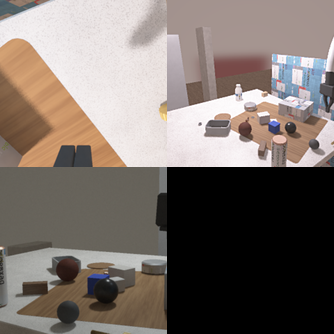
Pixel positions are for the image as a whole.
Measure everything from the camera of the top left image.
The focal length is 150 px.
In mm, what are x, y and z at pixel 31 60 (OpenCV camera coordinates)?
(-54, -23, 163)

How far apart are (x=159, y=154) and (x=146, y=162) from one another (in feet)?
0.070

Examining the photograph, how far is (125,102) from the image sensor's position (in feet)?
0.587

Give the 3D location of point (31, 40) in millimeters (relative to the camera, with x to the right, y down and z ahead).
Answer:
(-52, -43, 157)

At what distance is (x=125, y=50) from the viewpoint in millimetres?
161

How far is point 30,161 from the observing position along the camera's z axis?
20.3 centimetres

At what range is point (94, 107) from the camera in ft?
0.592

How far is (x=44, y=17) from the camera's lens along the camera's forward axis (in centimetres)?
15.1

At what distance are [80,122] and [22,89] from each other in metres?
0.077

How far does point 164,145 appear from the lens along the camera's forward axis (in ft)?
0.652

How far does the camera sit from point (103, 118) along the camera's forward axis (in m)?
0.185

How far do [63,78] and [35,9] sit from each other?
72 mm

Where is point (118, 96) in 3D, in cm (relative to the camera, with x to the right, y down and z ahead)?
(4.1, 1.5, 17.6)

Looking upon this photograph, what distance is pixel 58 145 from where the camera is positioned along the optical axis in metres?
0.195

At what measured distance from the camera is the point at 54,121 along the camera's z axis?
7.28 inches

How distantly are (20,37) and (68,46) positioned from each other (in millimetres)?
47
